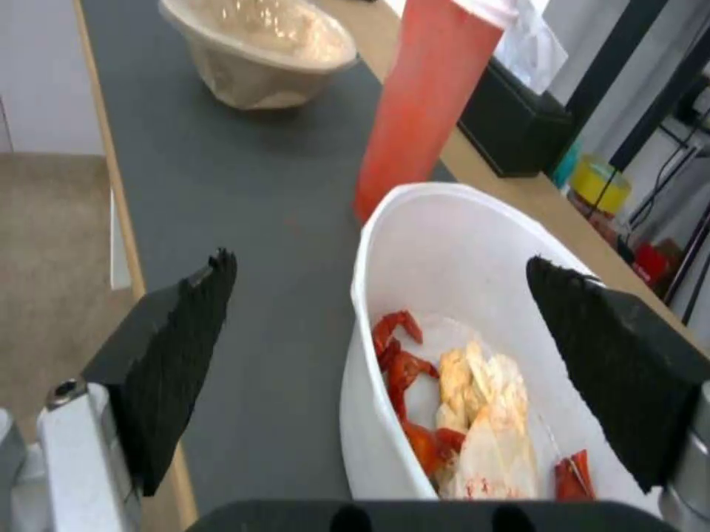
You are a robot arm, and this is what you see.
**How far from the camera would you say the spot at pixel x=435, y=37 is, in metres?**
About 0.25 metres

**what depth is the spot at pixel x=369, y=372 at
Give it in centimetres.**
About 16 centimetres

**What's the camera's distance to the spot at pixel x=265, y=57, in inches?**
About 13 inches

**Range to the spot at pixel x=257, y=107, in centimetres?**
About 39 centimetres

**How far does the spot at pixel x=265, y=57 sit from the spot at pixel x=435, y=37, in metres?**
About 0.16 metres

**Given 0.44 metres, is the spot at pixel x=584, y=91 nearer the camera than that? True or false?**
False

